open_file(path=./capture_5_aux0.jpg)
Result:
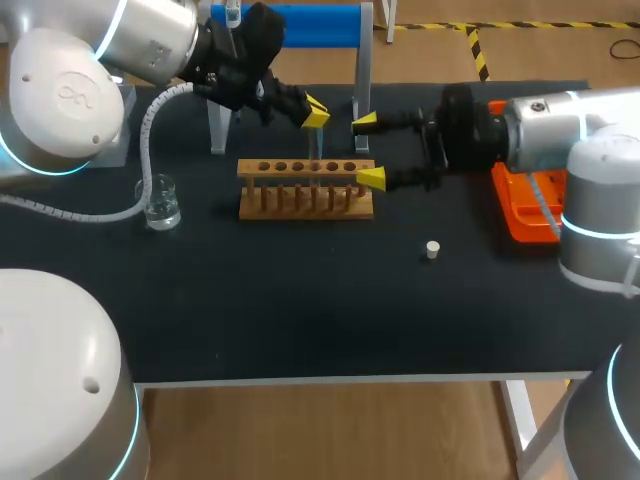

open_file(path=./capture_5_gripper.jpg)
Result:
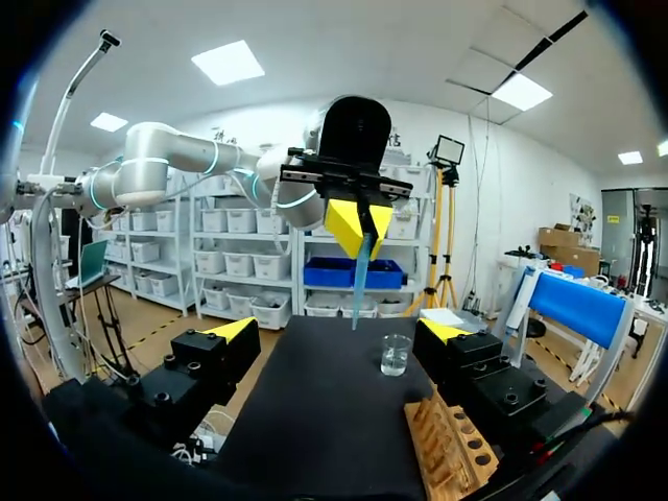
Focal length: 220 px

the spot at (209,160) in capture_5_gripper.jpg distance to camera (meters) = 0.49
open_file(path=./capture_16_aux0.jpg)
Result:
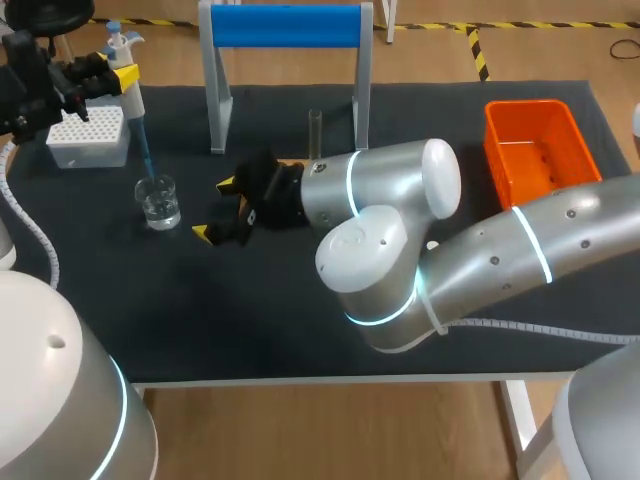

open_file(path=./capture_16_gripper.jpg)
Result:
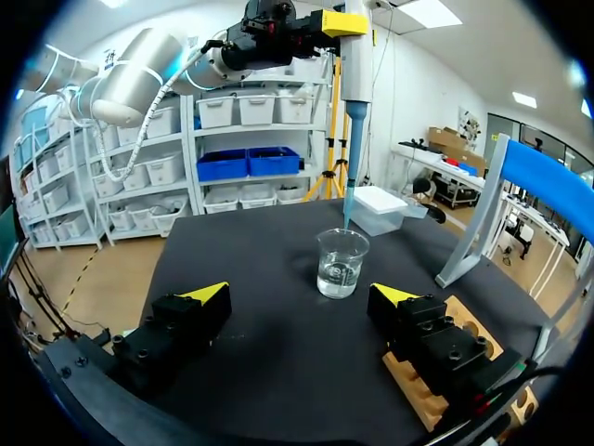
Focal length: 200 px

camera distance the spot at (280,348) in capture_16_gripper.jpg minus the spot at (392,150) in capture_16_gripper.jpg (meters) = -1.95
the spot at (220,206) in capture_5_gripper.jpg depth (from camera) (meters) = 2.39
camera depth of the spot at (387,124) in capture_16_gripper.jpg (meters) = 2.29
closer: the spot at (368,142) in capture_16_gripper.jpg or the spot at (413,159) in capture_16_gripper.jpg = spot at (413,159) in capture_16_gripper.jpg
